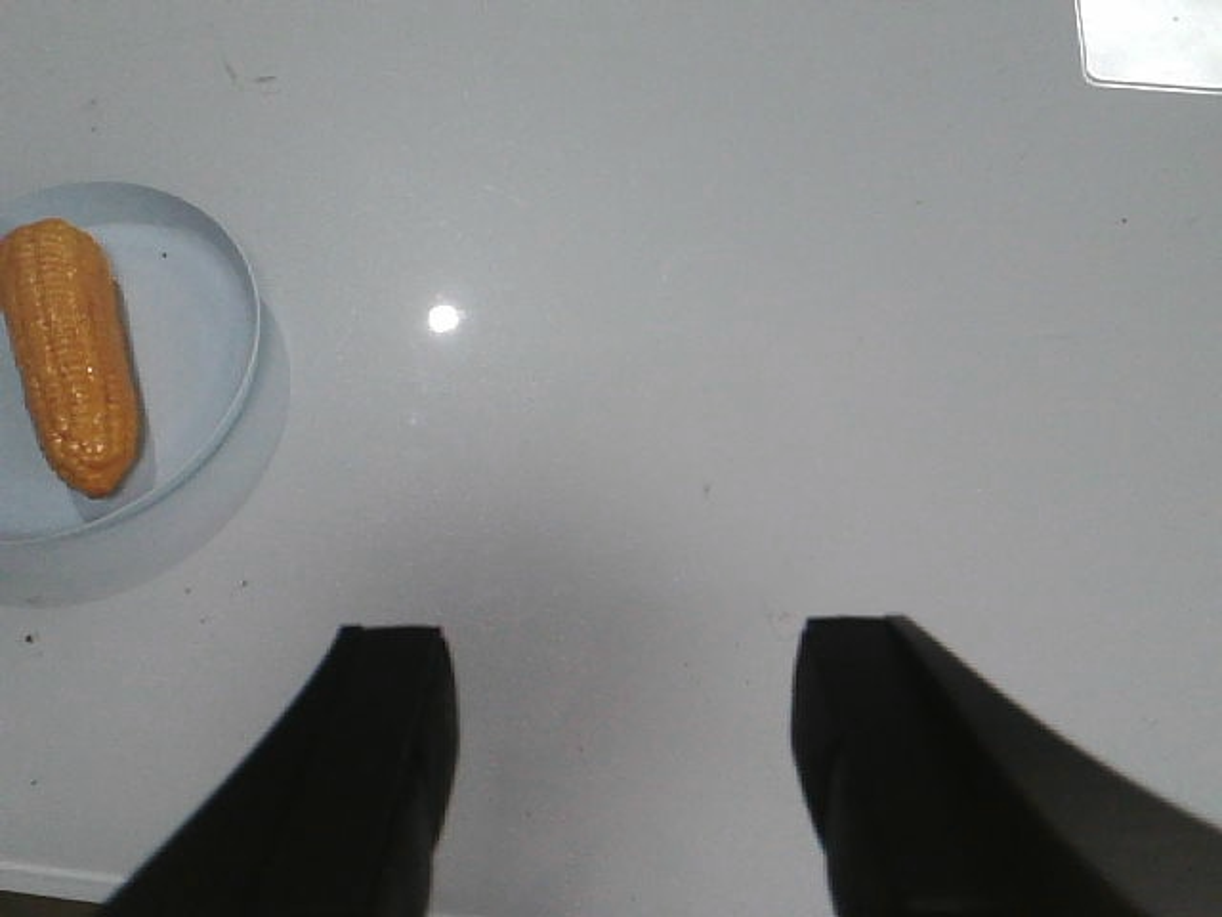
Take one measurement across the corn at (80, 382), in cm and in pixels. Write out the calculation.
Real span ≈ 12.9 cm
Edge pixels: (38, 223), (110, 492)
Span in pixels = sqrt((110 - 38)^2 + (492 - 223)^2) = 278 px
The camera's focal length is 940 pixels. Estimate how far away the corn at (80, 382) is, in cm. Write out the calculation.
Depth = focal length * real span / span in pixels = 940 * 12.9 / 278 = 43.6 cm
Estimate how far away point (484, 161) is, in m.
0.484
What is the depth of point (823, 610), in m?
0.389
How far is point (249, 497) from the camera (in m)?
0.414
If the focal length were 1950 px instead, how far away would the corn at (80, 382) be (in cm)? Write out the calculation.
Depth = focal length * real span / span in pixels = 1950 * 12.9 / 278 = 90.5 cm
